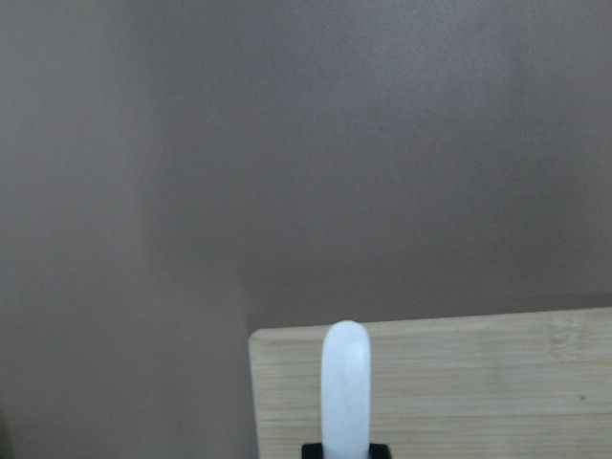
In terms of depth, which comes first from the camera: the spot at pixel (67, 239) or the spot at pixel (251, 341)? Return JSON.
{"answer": "spot at pixel (251, 341)"}
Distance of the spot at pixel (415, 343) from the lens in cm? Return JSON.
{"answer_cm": 20.3}
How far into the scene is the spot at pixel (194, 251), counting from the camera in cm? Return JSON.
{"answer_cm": 24.1}
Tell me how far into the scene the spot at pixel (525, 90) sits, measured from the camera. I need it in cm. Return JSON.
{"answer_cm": 21.3}
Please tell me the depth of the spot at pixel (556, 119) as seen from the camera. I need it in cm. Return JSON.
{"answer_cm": 21.1}
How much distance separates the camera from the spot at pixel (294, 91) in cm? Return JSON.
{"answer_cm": 23.2}
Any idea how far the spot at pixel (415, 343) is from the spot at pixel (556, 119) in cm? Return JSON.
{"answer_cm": 12.6}
